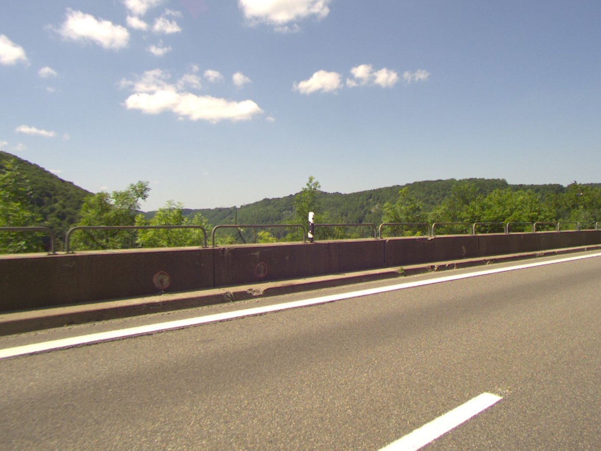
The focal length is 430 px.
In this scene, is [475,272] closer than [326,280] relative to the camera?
No

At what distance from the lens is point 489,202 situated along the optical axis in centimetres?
2870

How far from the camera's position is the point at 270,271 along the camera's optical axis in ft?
29.1

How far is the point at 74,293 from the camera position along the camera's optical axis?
6.48m

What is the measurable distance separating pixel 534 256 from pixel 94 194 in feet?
53.0

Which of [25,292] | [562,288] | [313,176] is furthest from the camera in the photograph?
[313,176]

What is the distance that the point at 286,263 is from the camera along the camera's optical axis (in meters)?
9.10

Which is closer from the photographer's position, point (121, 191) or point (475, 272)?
point (475, 272)

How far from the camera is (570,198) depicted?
1828 inches

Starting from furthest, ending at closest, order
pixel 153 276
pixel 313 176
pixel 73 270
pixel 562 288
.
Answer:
pixel 313 176
pixel 562 288
pixel 153 276
pixel 73 270

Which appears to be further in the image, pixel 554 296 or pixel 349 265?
pixel 349 265

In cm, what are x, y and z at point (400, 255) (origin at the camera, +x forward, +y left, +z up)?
(1164, -271, -78)

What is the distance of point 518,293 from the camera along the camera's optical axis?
833cm

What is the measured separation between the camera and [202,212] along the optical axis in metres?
14.6

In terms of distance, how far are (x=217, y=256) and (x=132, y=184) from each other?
9.48 m

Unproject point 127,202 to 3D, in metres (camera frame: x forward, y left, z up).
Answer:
(15.69, 6.30, 0.79)

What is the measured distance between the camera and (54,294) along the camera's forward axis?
6.29 metres

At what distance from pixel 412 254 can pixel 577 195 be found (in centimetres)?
4286

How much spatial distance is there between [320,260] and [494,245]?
8.28 m

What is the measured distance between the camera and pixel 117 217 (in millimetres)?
15566

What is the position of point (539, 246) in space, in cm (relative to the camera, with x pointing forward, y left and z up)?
(1736, -970, -83)

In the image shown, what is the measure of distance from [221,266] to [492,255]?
32.8 ft

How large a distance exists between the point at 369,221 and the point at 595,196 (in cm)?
4739
